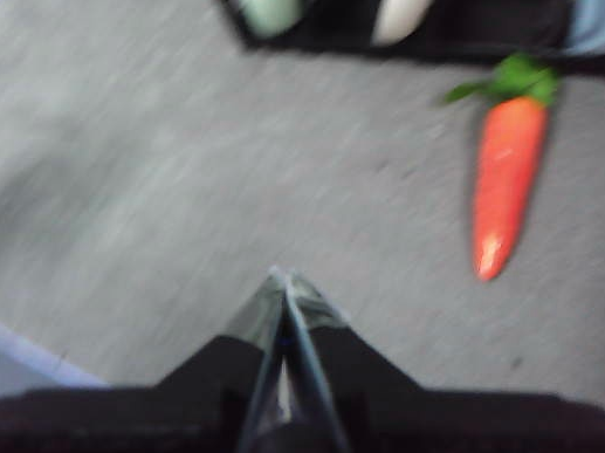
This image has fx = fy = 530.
left or right the carrot at (522, 87): Right.
fingertip plane to the carrot at (522, 87): 29.8 cm.
